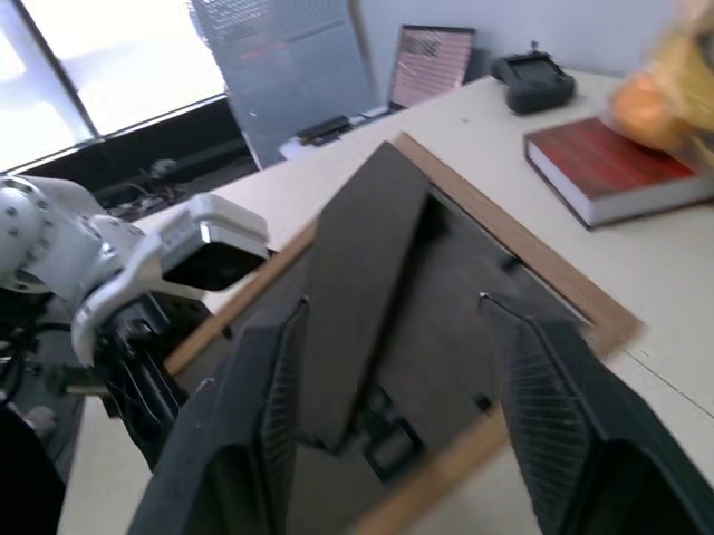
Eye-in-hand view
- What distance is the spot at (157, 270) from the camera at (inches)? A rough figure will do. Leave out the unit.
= 8
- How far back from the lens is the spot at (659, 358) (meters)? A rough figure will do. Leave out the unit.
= 0.28
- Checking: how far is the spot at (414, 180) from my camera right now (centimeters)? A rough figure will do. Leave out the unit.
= 18
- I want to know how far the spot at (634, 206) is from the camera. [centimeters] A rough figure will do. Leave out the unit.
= 38
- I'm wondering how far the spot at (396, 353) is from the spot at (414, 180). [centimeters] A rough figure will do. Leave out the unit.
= 7
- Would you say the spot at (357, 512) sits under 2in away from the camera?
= no
